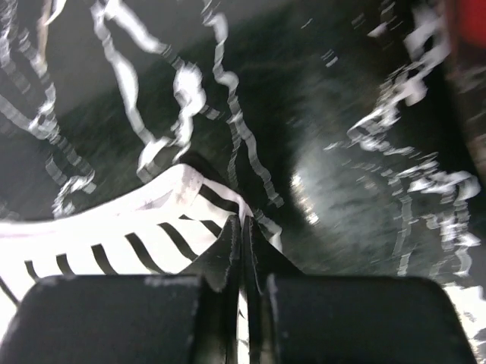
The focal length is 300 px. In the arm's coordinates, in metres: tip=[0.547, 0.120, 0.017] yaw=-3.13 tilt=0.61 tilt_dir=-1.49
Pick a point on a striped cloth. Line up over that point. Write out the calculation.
Striped cloth: pixel (153, 230)
Spot straight below the gripper: (243, 220)
Offset right in the image ≈ -0.050 m
Offset up in the image ≈ -0.008 m
Image right, in the arm's axes = (cos(yaw), sin(yaw)) = (cos(-3.13), sin(-3.13)) = (-1.000, -0.012)
Image up, in the arm's axes = (-sin(yaw), cos(yaw)) = (0.012, -1.000)
Move = offset right * image right + offset up * image up = -0.050 * (-1.000, -0.012) + (-0.008) * (0.012, -1.000) = (0.050, 0.009) m
New position = tip + move = (0.547, 0.120) + (0.050, 0.009) = (0.597, 0.129) m
Distance to move = sqrt(0.050^2 + 0.009^2) = 0.051 m
Lined up before the move (within 0.02 m)? 0.051 >= 0.02, so no
